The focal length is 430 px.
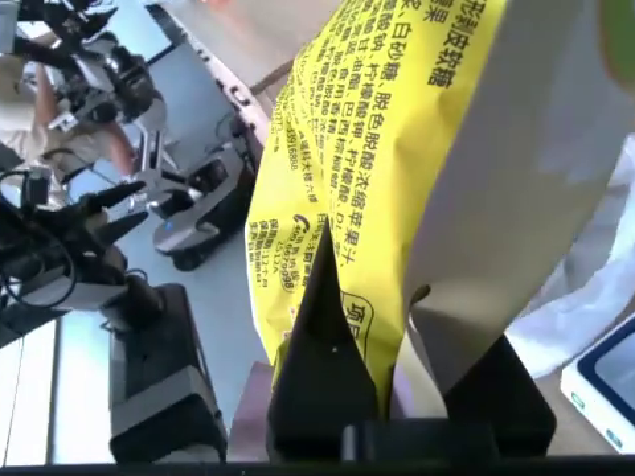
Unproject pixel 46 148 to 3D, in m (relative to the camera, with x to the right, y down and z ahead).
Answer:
(-1.269, -0.421, 2.080)

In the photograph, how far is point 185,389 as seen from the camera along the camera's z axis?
0.603 meters

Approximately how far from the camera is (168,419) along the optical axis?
590 mm

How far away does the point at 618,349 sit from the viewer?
41.7cm

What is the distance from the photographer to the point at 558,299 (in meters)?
0.487

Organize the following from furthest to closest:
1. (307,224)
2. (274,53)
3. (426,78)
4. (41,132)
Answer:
1. (41,132)
2. (274,53)
3. (307,224)
4. (426,78)

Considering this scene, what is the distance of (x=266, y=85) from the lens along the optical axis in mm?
788

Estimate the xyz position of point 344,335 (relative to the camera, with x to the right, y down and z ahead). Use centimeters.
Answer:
(0.5, 1.8, 7.8)

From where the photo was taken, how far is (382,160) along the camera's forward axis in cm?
6.5

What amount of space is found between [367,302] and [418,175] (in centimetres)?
2.3

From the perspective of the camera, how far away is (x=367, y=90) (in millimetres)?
69

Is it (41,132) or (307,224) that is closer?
(307,224)

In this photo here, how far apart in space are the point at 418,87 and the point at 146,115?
1.749 meters

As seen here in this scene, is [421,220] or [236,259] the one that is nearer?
[421,220]

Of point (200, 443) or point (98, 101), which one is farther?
point (98, 101)

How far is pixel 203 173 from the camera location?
2.002 metres

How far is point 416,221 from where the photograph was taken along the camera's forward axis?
64 millimetres

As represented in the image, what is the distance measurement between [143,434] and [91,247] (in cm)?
26.7

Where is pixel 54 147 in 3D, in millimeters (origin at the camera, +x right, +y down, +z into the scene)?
(-1255, -435, 2118)

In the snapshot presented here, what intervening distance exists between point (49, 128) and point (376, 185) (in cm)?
234.6

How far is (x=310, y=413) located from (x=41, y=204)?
0.631 m

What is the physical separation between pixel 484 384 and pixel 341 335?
0.026 metres

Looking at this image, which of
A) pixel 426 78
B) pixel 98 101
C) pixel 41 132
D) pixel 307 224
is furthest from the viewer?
pixel 41 132
